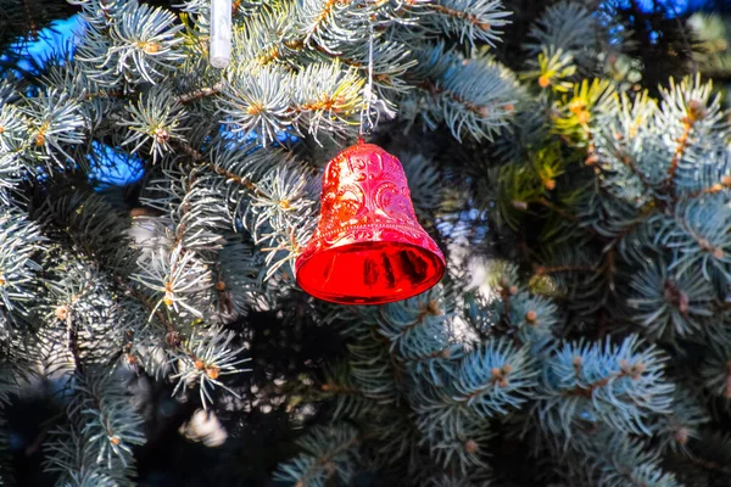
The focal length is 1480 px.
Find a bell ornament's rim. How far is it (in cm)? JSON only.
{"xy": [373, 298], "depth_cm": 78.0}
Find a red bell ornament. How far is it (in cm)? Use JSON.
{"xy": [367, 234], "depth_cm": 72.5}
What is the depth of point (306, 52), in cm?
77.6
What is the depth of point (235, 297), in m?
0.803
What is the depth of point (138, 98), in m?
0.748
